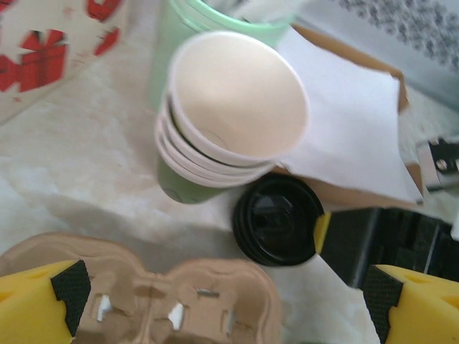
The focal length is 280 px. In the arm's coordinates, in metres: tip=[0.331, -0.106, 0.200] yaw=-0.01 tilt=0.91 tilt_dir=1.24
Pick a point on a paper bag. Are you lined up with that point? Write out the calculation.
Paper bag: at (43, 57)
Where the gripper would land if it went straight down: (155, 284)
Offset right in the image ≈ -0.116 m
Offset up in the image ≈ 0.182 m
Image right, in the arm's axes = (cos(yaw), sin(yaw)) = (cos(-0.01), sin(-0.01)) = (1.000, -0.010)
Image up, in the arm's axes = (-sin(yaw), cos(yaw)) = (0.010, 1.000)
Move = offset right · image right + offset up · image up = -0.116 · (1.000, -0.010) + 0.182 · (0.010, 1.000) = (-0.114, 0.183) m
Target = tip + move = (0.331, -0.106) + (-0.114, 0.183) = (0.217, 0.077) m
Length of the move = √((-0.114)² + 0.183²) = 0.216 m
Lined up (within 0.02 m)? 0.216 ≥ 0.02, so no
